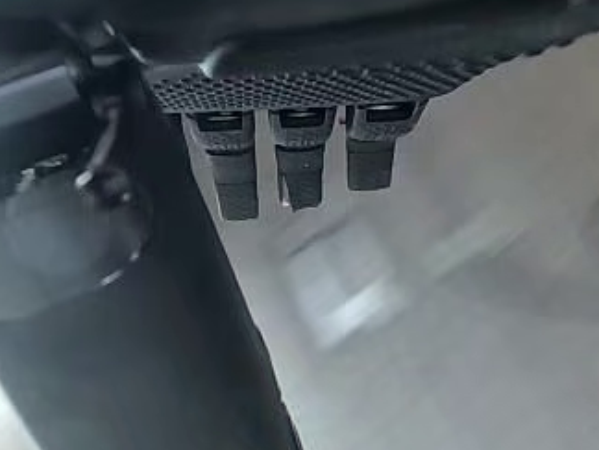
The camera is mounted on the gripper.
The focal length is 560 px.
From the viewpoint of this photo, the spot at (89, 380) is 2.7 in away.
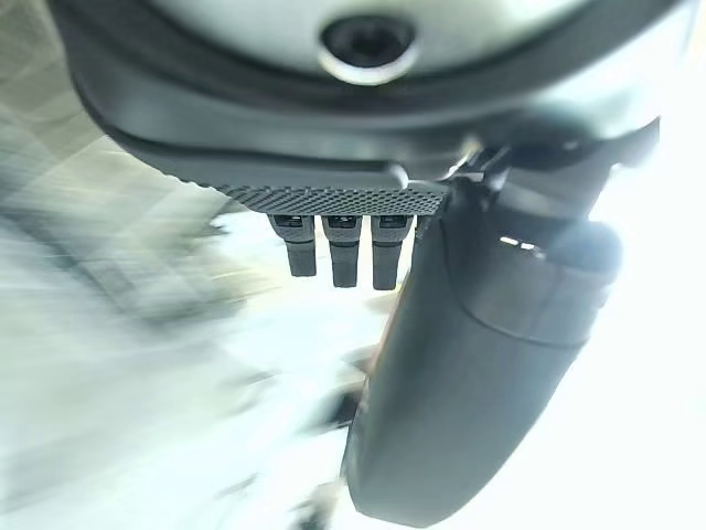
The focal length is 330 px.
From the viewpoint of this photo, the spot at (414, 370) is 3.0 in away.
